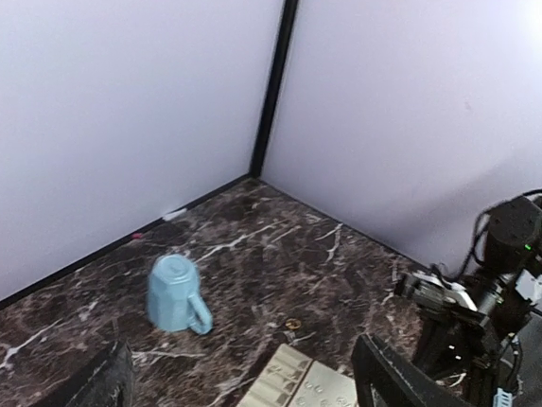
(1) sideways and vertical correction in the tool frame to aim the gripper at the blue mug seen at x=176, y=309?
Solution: 3.7 inches left; 10.2 inches down
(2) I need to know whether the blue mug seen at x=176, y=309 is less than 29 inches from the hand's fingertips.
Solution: yes
